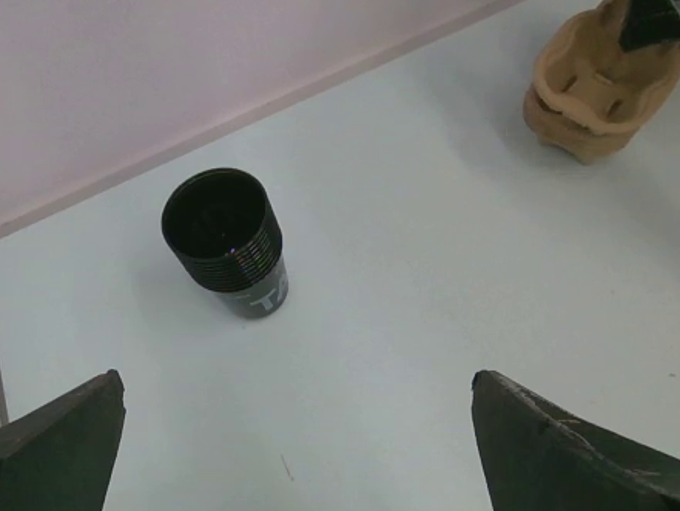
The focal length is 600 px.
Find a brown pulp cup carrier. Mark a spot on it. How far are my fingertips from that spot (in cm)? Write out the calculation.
Where the fingertips would meet: at (293, 385), depth ≈ 14.9 cm
Brown pulp cup carrier: at (592, 96), depth ≈ 52.6 cm
Forward = object depth - fingertip depth = 52.6 - 14.9 = 37.7 cm
Right of the fingertips ≈ 25.9 cm
Down from the fingertips ≈ -20.9 cm
Straight-line distance = √(forward² + right² + down²) = √(37.7² + 25.9² + (-20.9)²) = 50.3 cm
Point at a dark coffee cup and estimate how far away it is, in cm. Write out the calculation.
Location: (222, 230)
Opposite edges: (199, 175), (256, 317)
Size in the image = √((256 - 199)² + (317 - 175)²) = 153 px
Physical size ≈ 14.5 cm
Depth = focal length · physical size / size in the image = 600 · 14.5 / 153 = 56.9 cm
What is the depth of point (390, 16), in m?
0.693
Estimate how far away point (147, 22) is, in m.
0.591
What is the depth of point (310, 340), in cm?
58.0
